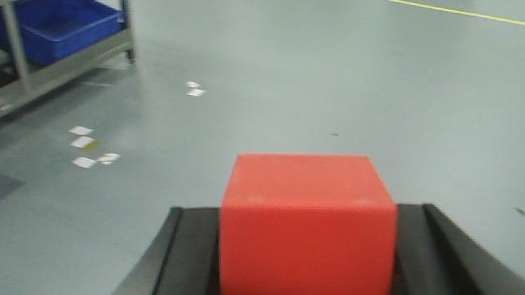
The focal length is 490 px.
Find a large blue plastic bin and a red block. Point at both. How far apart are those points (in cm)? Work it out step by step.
Large blue plastic bin: at (60, 23), depth ≈ 217.8 cm
Red block: at (308, 221), depth ≈ 8.8 cm
Difference across the image ≈ 113.7 cm
Depth difference = 217.8 − 8.8 = 209.0 cm
Straight-line distance = √(difference across the image² + depth difference²) = √(113.7² + 209.0²) = 237.9 cm
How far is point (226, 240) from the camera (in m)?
0.090
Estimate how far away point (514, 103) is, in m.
2.276
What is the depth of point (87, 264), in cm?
133.4
